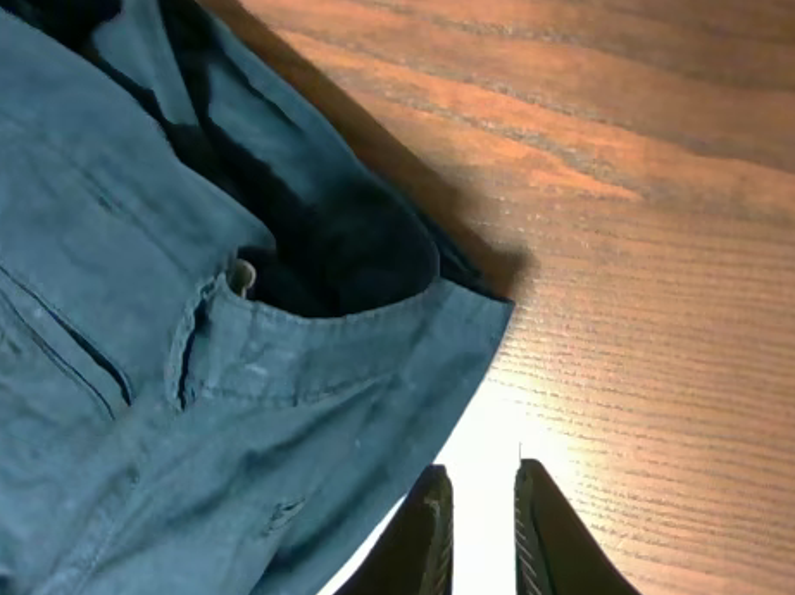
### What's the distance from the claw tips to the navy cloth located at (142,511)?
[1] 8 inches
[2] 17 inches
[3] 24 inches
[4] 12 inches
1

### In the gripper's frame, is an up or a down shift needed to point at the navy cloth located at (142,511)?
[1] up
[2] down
2

